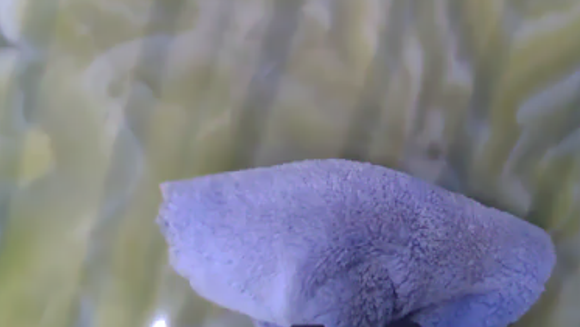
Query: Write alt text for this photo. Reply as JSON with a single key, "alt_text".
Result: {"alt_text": "A fuzzy blue-purple cloth in front of a blurry green and whitish patterned surface"}
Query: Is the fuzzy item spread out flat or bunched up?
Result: It is bunched up, with creases near the bottom of the photo.
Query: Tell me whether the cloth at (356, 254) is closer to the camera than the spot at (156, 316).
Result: yes
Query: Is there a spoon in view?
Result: No, there's no spoon in view.
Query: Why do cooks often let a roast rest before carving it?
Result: Resting lets the meat hold on to more of its juices when it is cut.
